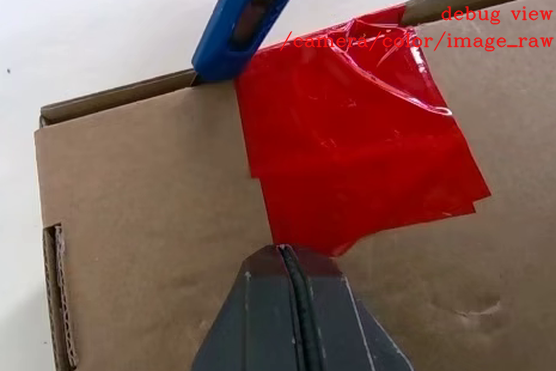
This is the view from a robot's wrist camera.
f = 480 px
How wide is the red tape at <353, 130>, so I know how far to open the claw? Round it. Roughly 5 cm
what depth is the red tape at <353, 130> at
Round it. Roughly 11 cm
